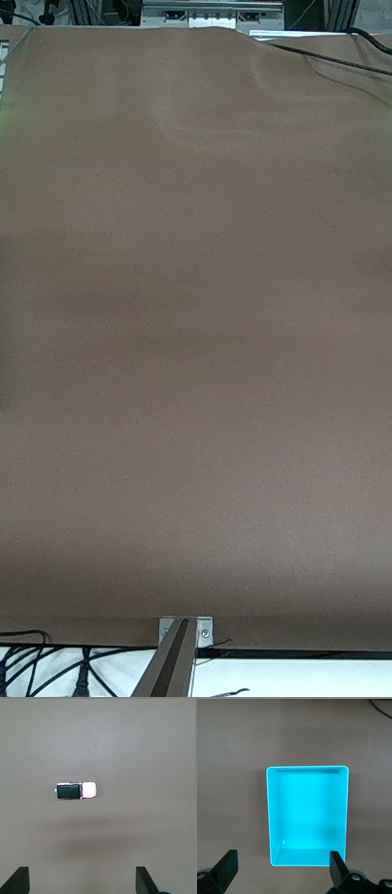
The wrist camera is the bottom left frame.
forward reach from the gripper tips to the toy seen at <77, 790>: 41cm
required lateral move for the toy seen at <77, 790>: left
